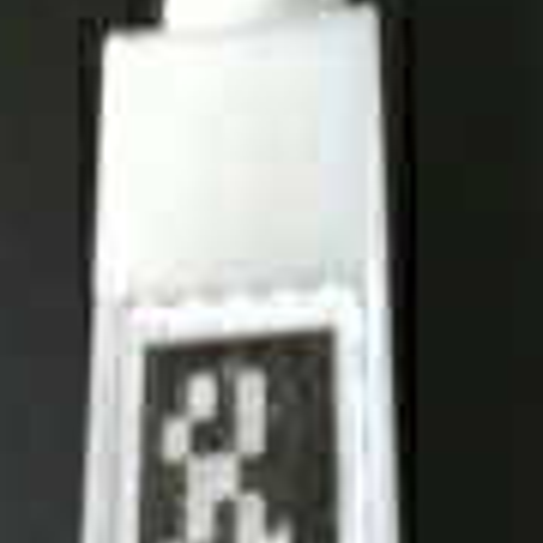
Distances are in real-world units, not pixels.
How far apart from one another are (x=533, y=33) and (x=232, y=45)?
0.053 m

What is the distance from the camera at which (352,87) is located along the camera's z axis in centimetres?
10.4

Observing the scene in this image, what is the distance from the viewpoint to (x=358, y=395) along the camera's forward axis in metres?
0.094

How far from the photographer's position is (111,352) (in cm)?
9.9

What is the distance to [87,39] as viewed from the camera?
14.7 cm

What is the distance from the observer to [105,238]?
4.05 inches

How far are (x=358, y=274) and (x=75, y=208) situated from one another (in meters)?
0.055

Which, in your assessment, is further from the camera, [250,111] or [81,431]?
[81,431]

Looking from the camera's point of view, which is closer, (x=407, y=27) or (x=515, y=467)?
(x=515, y=467)

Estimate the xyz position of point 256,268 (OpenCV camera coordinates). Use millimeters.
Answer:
(-2, 0, 99)

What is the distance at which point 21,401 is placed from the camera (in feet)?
0.428

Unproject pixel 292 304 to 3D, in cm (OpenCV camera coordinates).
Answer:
(0.2, 0.2, 9.8)

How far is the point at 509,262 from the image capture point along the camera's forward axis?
128 millimetres

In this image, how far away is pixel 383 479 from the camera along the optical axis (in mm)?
91

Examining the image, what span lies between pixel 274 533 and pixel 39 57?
0.074 m

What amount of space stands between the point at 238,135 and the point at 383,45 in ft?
0.142

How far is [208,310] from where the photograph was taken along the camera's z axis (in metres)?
0.099

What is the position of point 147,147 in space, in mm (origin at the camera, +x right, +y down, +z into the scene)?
(-13, -8, 105)

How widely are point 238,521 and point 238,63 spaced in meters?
0.031

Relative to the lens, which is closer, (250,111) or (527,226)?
(250,111)

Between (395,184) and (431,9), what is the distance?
0.060ft
